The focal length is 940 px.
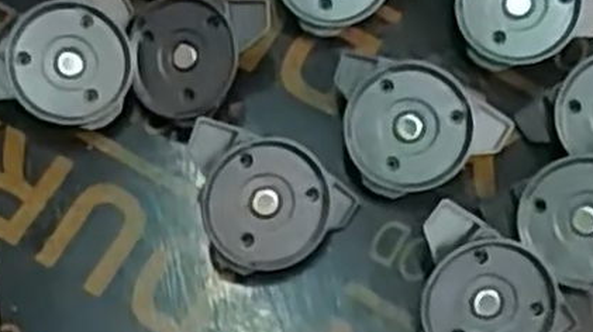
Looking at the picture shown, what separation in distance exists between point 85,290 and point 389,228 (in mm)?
106

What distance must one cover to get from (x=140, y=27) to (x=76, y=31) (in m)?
0.02

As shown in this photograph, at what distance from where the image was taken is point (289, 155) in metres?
0.31

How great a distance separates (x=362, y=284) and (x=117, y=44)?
0.12 meters

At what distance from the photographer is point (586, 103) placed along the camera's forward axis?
324mm

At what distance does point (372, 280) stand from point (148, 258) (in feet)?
0.25

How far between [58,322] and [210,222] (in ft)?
0.20

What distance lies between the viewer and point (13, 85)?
1.058 feet

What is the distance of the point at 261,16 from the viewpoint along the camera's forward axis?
12.86 inches

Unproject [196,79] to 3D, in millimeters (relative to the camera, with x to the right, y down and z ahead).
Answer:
(-35, -30, 326)

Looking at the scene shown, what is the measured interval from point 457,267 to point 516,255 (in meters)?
0.02

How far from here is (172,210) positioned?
0.33 metres

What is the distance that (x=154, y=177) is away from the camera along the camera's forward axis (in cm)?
33.3

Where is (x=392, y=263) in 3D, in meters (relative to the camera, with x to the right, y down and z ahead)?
(0.032, 0.033, 0.322)

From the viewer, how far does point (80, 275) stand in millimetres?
319

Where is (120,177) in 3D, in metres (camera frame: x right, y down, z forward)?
(-0.063, 0.004, 0.332)

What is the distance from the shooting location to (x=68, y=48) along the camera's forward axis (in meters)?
0.33

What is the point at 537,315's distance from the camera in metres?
0.30
